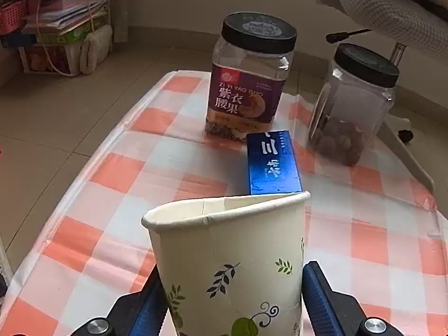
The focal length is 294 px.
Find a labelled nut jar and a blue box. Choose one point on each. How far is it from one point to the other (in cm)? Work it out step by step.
Labelled nut jar: at (250, 83), depth ≈ 34.1 cm
Blue box: at (274, 163), depth ≈ 33.7 cm
Gap across the image ≈ 10.5 cm
Depth gap = 34.1 - 33.7 = 0.4 cm
Total distance = sqrt(gap across the image^2 + depth gap^2) = sqrt(10.5^2 + 0.4^2) = 10.5 cm
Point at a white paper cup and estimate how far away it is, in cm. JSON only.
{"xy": [234, 292], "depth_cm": 9.0}
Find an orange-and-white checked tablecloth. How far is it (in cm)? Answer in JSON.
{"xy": [167, 168], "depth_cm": 37.2}
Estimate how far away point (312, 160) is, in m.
0.415
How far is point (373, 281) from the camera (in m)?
0.307
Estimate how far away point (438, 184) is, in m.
0.865
